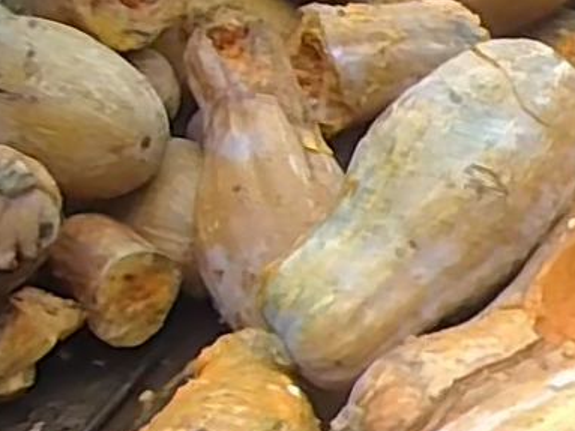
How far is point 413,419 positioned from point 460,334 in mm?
66

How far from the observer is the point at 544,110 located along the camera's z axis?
0.547 m

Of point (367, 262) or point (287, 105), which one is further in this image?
point (287, 105)

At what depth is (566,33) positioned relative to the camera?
3.265ft

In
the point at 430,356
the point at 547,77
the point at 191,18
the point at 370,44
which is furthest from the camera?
the point at 191,18

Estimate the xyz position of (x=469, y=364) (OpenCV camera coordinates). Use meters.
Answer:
(0.099, 0.081, 0.503)

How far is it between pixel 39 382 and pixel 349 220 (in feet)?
0.937

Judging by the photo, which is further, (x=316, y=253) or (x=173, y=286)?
(x=173, y=286)

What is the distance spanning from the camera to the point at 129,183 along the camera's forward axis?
28.42 inches

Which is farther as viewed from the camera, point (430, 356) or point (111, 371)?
point (111, 371)

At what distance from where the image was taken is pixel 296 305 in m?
0.540

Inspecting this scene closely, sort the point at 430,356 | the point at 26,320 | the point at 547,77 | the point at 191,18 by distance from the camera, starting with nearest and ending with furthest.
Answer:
the point at 430,356 → the point at 547,77 → the point at 26,320 → the point at 191,18

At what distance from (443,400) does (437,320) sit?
7.5 centimetres

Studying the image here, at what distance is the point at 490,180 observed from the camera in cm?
53.5

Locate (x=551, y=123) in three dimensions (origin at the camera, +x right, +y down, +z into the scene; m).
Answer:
(0.158, -0.055, 0.549)

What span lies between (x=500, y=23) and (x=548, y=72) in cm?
42.4

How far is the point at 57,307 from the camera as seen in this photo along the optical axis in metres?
0.688

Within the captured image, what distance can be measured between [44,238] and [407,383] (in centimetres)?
24.6

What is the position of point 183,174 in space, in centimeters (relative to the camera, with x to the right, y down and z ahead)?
(-8.3, -3.3, 75.9)

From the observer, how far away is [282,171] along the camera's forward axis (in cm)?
67.2

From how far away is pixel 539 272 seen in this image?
0.559 m

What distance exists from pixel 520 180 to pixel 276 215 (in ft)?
0.616

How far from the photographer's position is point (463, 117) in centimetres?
55.0
